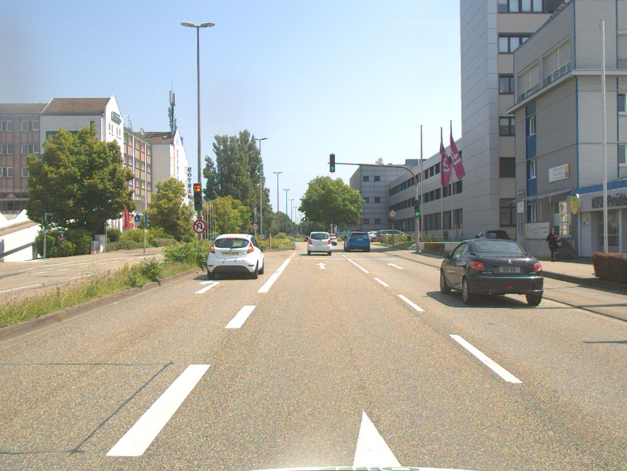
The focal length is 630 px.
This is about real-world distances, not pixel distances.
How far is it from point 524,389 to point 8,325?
24.4ft

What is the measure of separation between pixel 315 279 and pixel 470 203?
4061cm

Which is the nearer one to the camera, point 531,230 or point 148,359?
point 148,359

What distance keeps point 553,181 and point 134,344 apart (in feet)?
115

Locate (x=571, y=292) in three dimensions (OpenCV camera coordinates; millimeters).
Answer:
(6471, 1356, 15689)

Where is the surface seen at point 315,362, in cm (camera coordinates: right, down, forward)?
(3, 142, 746)

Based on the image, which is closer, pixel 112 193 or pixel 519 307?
pixel 519 307

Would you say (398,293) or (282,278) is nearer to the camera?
(398,293)

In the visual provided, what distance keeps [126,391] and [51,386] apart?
0.83 m

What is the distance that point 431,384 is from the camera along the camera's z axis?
634 cm

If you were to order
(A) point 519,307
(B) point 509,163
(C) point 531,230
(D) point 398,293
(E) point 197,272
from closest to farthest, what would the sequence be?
(A) point 519,307 < (D) point 398,293 < (E) point 197,272 < (C) point 531,230 < (B) point 509,163

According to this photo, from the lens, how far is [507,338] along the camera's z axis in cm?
912

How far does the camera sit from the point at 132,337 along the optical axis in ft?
30.3

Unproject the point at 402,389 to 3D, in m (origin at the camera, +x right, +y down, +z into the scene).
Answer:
(0.87, 1.45, 6.22)

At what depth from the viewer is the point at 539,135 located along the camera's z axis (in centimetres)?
4119

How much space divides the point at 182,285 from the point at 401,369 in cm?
1227

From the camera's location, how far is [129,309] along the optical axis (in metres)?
12.8

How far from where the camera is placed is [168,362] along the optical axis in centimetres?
760

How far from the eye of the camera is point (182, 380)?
263 inches

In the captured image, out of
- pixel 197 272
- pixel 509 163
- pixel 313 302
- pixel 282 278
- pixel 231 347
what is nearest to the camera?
pixel 231 347

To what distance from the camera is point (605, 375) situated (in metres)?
6.74

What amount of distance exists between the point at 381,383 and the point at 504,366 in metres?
1.65

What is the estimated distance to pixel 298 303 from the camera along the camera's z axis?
13.5 m
